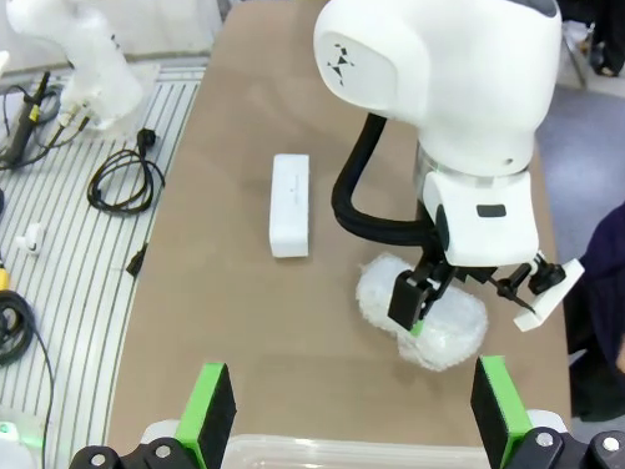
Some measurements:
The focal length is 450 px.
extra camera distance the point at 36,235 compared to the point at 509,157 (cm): 49.7
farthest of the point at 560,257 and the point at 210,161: point at 560,257
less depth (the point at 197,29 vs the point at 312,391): point at 312,391
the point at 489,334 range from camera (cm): 54.9
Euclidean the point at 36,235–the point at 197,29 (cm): 151.8
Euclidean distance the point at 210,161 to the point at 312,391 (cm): 38.7
